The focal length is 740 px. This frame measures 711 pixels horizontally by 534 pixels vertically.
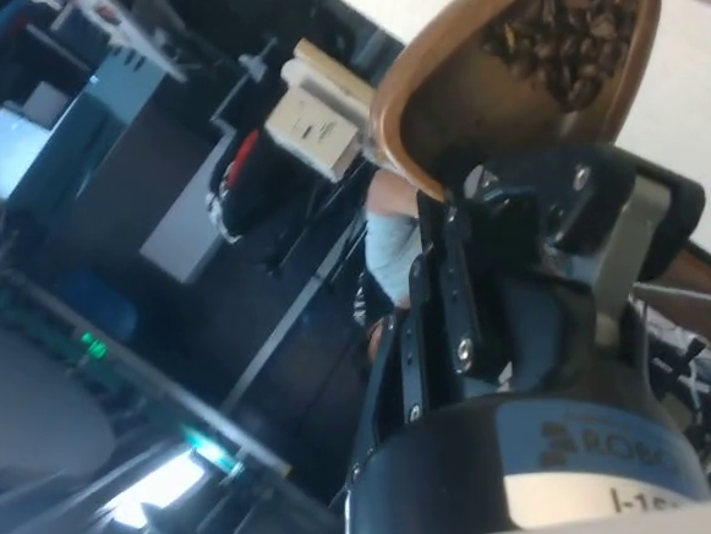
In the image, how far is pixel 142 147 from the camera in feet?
15.66

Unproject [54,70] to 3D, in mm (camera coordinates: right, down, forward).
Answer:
(-1614, -1052, 4094)

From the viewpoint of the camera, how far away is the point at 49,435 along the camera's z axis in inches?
144.11

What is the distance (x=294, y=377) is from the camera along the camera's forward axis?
15.879 ft

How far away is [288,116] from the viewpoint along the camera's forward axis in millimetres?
1395

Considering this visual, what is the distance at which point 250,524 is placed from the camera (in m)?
4.24

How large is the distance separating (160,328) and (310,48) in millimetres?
3785

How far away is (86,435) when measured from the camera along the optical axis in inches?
153.95

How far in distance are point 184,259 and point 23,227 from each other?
0.95 m

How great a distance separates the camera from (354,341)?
4823 millimetres

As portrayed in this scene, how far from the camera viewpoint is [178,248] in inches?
188.72

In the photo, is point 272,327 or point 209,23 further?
point 272,327

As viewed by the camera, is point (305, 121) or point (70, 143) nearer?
point (305, 121)

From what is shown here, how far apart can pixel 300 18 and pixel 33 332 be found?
2859 millimetres

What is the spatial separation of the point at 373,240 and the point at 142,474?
8.430ft

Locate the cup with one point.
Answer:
(513, 75)

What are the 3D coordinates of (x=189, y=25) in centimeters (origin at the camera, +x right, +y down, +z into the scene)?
(-70.0, -101.7, 320.3)
